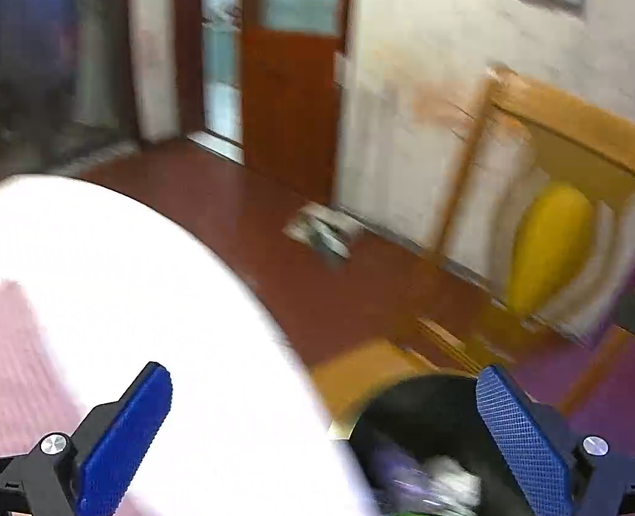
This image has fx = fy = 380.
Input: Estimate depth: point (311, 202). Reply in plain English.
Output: The distance from the camera to point (311, 202) is 2.00 metres.
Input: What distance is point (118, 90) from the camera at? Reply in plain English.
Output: Looking through the camera, point (118, 90) is about 2.32 metres away.
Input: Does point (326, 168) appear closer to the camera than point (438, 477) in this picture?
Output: No
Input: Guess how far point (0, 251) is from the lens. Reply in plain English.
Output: Along the camera's viewing axis, point (0, 251) is 0.36 metres out.
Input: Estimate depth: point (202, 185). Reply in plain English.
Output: From the viewpoint of this photo, point (202, 185) is 2.11 metres away.
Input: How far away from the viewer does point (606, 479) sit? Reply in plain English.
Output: Relative to the camera, point (606, 479) sits at a depth of 0.05 metres.
